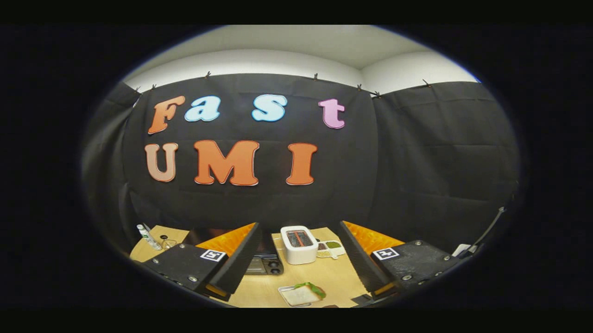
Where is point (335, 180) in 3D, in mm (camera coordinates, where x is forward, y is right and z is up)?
(894, 212, -55)

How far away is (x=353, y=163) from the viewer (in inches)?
36.16

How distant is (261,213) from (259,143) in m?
0.44

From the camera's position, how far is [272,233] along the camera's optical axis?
0.78m

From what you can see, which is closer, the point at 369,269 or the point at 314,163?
the point at 369,269

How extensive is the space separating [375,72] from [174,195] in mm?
2700

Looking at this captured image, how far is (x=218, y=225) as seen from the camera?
0.74m

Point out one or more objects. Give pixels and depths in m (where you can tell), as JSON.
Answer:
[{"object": "wooden table", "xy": [333, 278], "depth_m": 0.451}, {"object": "small tray", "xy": [282, 292]}, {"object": "dark toaster oven", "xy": [264, 264], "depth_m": 0.404}, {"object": "sandwich", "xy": [309, 290]}]

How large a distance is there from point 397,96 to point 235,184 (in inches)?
48.78

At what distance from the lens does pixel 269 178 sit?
0.79m

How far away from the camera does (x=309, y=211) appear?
867mm

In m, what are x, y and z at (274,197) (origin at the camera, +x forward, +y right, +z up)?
(0.808, -0.143, -0.154)

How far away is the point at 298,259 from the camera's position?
1.656 ft

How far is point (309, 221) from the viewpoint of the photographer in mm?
872

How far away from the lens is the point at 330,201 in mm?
898

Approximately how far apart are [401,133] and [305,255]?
3.196 feet

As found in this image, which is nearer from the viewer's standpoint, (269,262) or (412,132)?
(269,262)

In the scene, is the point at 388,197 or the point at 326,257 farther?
the point at 388,197
